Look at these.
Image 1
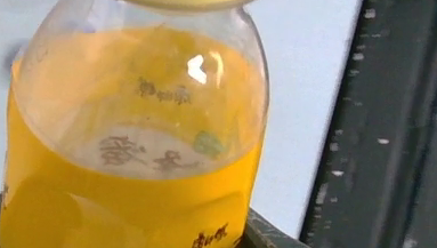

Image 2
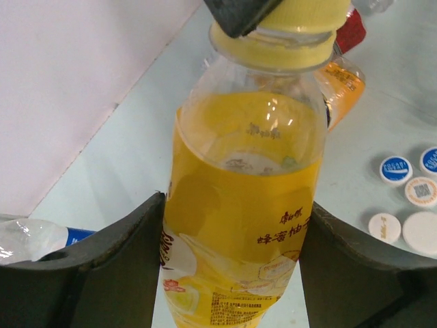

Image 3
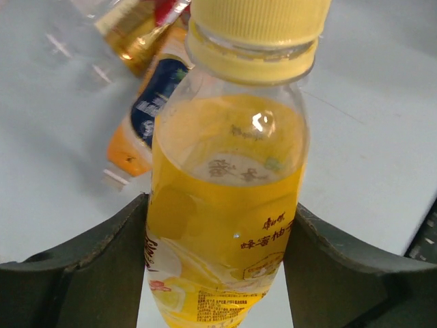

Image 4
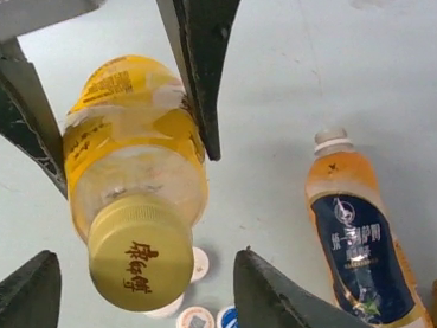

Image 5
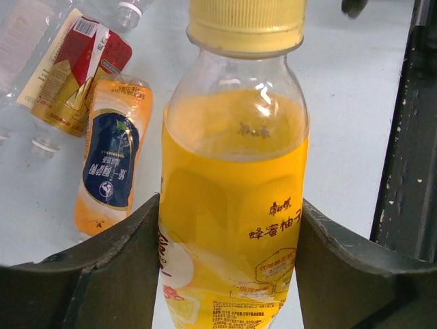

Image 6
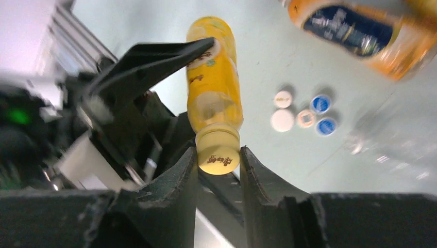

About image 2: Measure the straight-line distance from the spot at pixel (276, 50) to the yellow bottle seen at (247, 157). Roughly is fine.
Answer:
~3 cm
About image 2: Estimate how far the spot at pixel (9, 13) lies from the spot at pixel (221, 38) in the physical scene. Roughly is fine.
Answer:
That's roughly 57 cm.
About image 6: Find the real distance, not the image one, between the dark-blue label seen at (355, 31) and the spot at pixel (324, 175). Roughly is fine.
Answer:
23 cm
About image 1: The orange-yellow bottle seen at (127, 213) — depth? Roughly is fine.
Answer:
I'd estimate 10 cm.
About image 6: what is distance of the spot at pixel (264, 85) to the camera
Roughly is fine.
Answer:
I'd say 39 cm.
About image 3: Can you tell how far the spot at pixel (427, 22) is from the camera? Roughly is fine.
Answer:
35 cm, roughly.
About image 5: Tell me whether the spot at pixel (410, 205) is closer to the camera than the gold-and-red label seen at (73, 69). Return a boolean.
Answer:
True
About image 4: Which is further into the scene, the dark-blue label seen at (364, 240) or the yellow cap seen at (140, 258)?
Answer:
That's the dark-blue label.
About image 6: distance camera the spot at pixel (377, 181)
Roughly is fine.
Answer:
It's about 35 cm away.
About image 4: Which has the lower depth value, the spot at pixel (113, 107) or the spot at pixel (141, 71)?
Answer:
That's the spot at pixel (113, 107).
